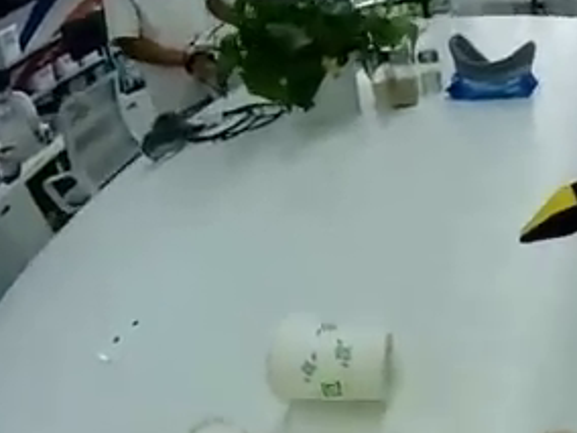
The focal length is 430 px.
1. Is the potted plant located at (x=305, y=25) in excess of 100 centimetres from the lens? Return a boolean.
False
2. what is distance of the blue cloth located at (x=492, y=90) to the camera
Roughly is fine. Write numbers in words.
Seventy-four centimetres.
3. What is the distance between the camera and pixel (x=521, y=385)? Roughly is fine. Write numbers in words.
Twenty-seven centimetres.
4. From the camera, how far is pixel (x=108, y=342)? Roughly is fine. Write numbers in words.
Fifty-two centimetres.
5. How much farther from the camera is pixel (x=108, y=125) than pixel (x=498, y=322)? Roughly is fine. Write numbers in words.
One hundred ninety-seven centimetres.
6. Which is farther away in this picture, pixel (x=244, y=72) or pixel (x=322, y=251)?
Pixel (x=244, y=72).
7. Give me the range from the camera to pixel (x=240, y=102). Roughly is fine. Write numbers in words.
One hundred twenty-five centimetres.
